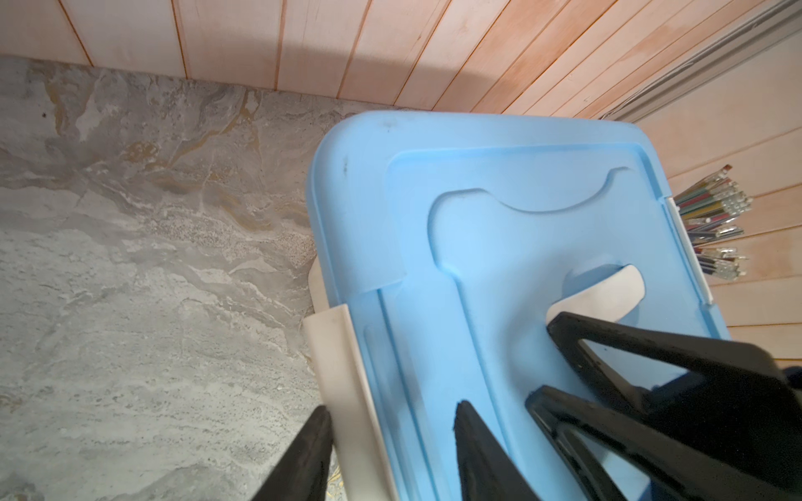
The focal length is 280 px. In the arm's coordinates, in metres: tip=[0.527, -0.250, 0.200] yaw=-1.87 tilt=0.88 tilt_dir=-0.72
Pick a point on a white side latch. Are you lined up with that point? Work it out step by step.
White side latch: pixel (338, 368)
Spot straight below the gripper: (382, 418)
Gap right in the picture: about -0.017 m
Gap up in the picture: about 0.016 m
Picture right, in the arm's axes = (cos(yaw), sin(yaw)) = (cos(-1.87), sin(-1.87)) = (-0.295, -0.956)
Picture up, in the arm's axes = (-sin(yaw), cos(yaw)) = (0.956, -0.295)
Move = gap right * picture right + gap up * picture up = -0.017 * (-0.295, -0.956) + 0.016 * (0.956, -0.295) = (0.020, 0.012) m
New position = tip + move = (0.527, -0.250) + (0.020, 0.012) = (0.547, -0.238) m
Distance to move = sqrt(0.020^2 + 0.012^2) = 0.023 m
Lined up (within 0.02 m)? 0.023 >= 0.02, so no
